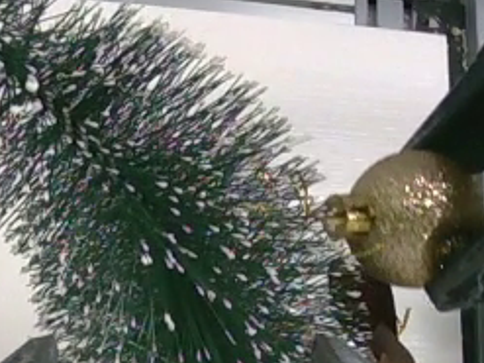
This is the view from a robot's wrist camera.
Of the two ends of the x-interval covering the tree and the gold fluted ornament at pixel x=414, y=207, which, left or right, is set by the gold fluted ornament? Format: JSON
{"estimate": "right"}
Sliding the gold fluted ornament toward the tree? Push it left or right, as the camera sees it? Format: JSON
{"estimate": "left"}
